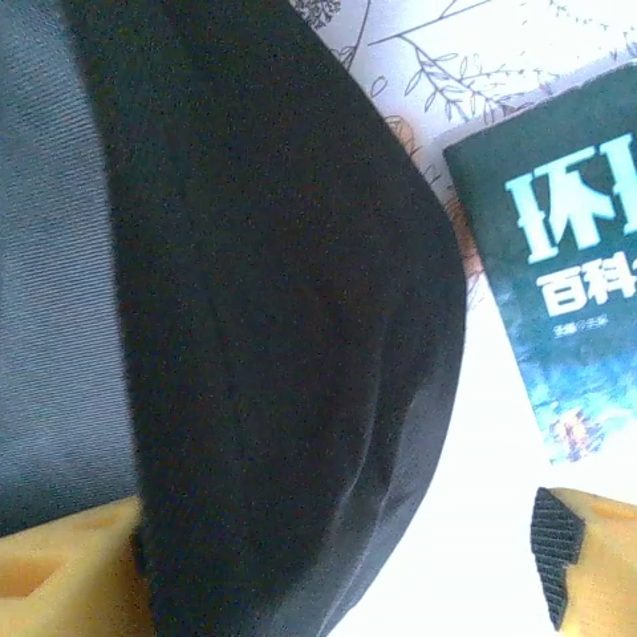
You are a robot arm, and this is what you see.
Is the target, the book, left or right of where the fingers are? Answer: Right
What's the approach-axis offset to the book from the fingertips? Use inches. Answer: Approx. 2.8in
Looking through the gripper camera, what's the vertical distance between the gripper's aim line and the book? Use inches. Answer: Up by 1.6in
